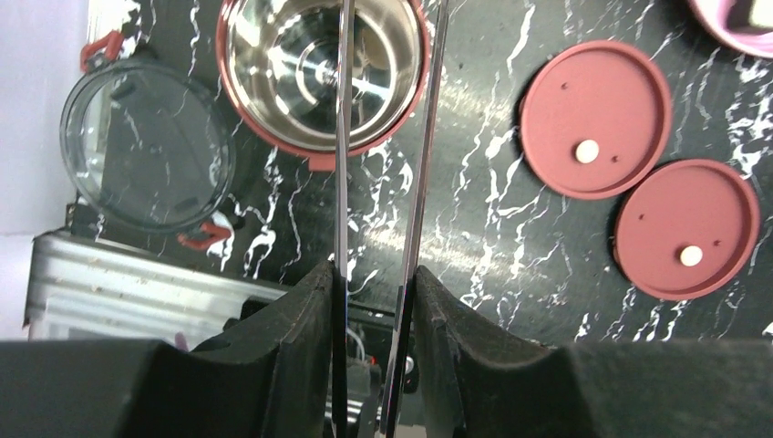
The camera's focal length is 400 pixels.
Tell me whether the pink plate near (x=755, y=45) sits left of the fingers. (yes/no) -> No.
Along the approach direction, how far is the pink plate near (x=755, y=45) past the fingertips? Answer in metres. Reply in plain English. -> 0.265 metres more.
